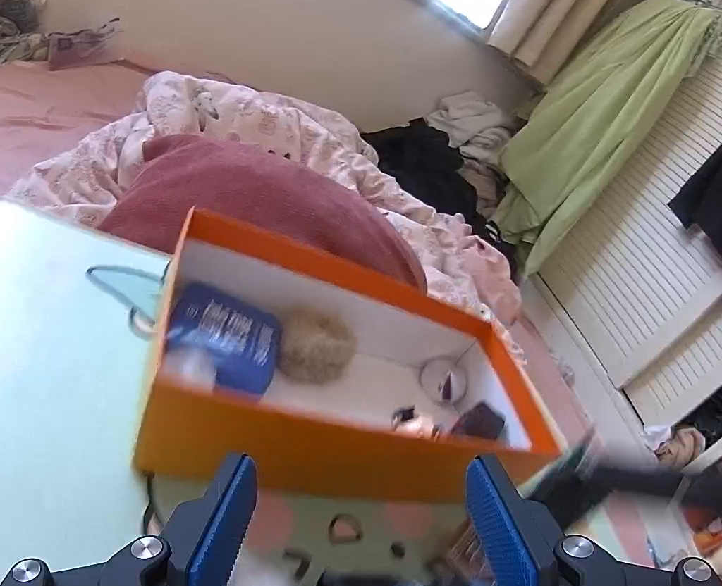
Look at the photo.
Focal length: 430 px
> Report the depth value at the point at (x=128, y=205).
Approximately 307 millimeters.
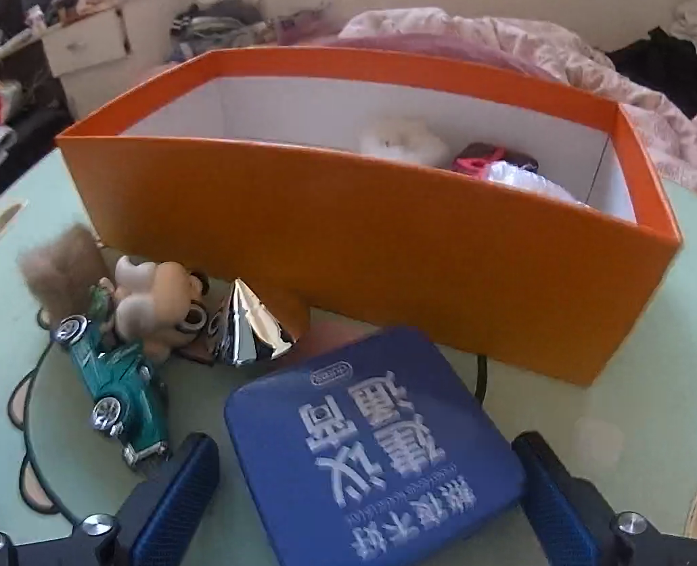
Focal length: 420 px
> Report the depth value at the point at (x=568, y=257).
Approximately 97 millimeters.
